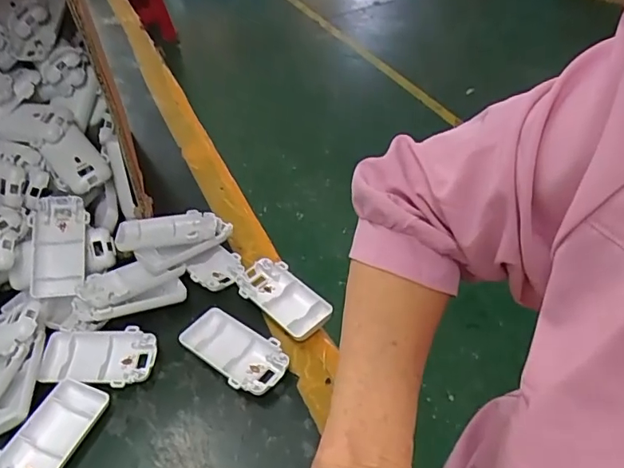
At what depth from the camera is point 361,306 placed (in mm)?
336

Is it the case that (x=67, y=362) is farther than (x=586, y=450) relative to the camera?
Yes

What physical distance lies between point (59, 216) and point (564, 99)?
433 mm

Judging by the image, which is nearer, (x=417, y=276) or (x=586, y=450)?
(x=586, y=450)

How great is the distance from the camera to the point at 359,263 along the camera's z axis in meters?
0.36

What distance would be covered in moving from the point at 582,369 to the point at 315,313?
257 millimetres

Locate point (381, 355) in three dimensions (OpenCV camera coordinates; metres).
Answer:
(0.044, 0.076, 0.318)

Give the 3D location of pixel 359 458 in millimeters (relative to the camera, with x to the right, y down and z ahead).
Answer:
(27, 127, 287)

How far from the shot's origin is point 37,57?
505 millimetres

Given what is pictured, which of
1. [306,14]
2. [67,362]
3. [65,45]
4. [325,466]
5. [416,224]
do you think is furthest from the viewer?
[306,14]

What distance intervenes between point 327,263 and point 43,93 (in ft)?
3.44

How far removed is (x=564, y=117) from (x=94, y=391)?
0.39m

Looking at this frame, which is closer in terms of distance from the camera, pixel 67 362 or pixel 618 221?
pixel 618 221

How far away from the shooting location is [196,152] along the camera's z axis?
2.179ft

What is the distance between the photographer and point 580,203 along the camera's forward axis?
0.743 ft

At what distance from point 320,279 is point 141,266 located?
3.291ft

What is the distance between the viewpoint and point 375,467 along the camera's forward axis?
285mm

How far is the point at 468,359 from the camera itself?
3.931ft

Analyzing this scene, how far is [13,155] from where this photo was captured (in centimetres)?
48.9

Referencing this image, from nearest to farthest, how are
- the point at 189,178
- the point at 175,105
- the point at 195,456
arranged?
the point at 195,456, the point at 189,178, the point at 175,105

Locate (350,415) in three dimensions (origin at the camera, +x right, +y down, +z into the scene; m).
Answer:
(0.023, 0.108, 0.302)

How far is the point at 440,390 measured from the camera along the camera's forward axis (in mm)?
1165

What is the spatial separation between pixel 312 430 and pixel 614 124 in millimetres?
289
